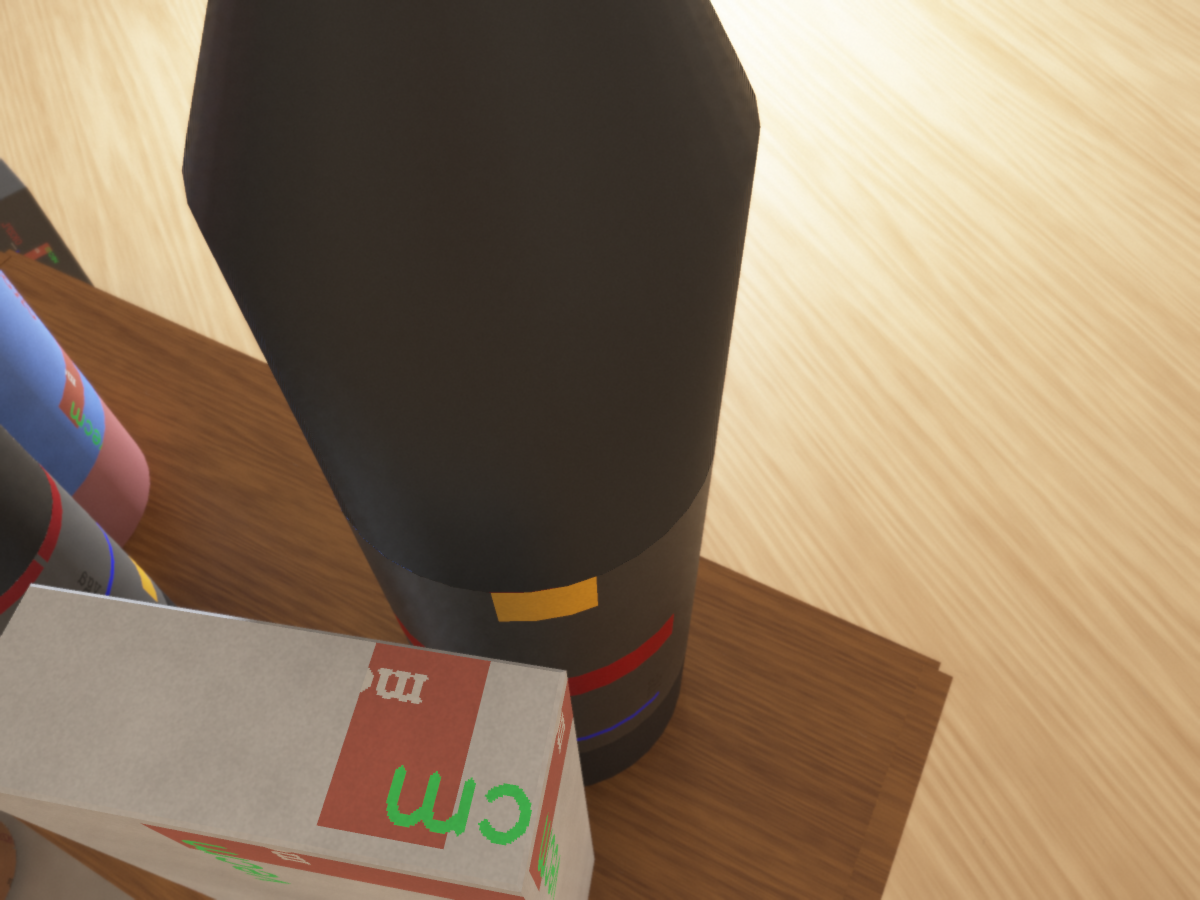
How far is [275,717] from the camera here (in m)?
0.153

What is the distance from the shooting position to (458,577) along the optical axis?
179 mm

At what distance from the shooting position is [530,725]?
15.1cm

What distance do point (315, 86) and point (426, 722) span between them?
98 millimetres

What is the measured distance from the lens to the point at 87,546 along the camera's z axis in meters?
0.258

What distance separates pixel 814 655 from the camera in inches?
13.20

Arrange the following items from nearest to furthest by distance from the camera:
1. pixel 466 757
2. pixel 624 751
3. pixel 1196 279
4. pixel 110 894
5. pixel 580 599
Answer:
1. pixel 466 757
2. pixel 580 599
3. pixel 624 751
4. pixel 110 894
5. pixel 1196 279

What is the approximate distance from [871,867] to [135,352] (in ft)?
1.218

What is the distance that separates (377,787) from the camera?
146 mm

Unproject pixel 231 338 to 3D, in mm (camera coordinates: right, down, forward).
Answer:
(-433, -131, 1085)

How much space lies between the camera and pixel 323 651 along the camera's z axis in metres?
0.159

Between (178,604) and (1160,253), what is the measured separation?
118.5 centimetres

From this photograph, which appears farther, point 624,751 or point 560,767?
point 624,751

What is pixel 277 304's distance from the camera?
0.406ft

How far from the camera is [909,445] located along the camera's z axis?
3.215ft

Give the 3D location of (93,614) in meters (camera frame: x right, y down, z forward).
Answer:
(-0.090, 0.029, 0.164)

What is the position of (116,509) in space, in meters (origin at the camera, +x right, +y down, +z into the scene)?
(-0.187, 0.023, 0.358)

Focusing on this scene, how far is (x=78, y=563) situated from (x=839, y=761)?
24.4 cm

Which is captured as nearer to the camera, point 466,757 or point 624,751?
point 466,757

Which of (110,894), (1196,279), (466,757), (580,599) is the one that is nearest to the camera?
(466,757)

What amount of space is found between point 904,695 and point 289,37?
0.295m

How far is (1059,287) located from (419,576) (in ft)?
3.632

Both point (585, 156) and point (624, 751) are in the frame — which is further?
point (624, 751)
